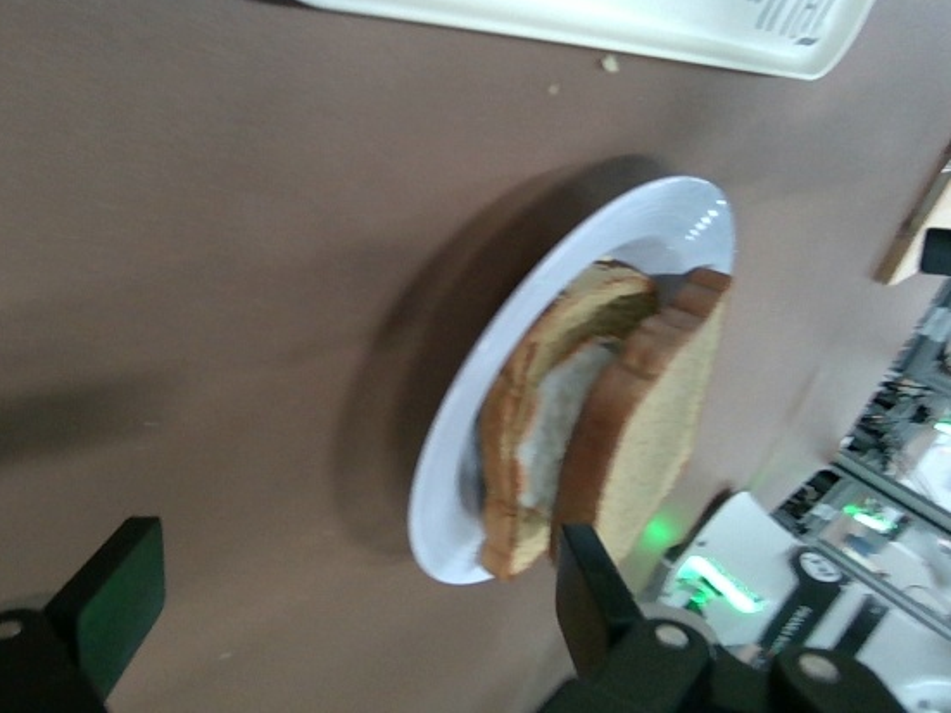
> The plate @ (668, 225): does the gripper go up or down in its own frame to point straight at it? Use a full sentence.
In the tool frame, the vertical direction toward the plate @ (668, 225) is up.
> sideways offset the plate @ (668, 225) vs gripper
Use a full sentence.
The lateral offset of the plate @ (668, 225) from the gripper fingertips is 12.4 centimeters right.
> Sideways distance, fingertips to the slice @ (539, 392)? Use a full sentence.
Laterally, the slice @ (539, 392) lies away from the gripper tips by 6.8 centimeters right.
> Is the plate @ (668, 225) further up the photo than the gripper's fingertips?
Yes.
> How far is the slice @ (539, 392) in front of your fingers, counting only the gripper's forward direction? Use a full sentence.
The gripper's remaining advance to be level with the slice @ (539, 392) is 12.4 centimeters.
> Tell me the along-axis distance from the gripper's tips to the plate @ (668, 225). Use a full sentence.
The forward distance from the fingertips along the gripper's pointing direction to the plate @ (668, 225) is 13.1 centimeters.
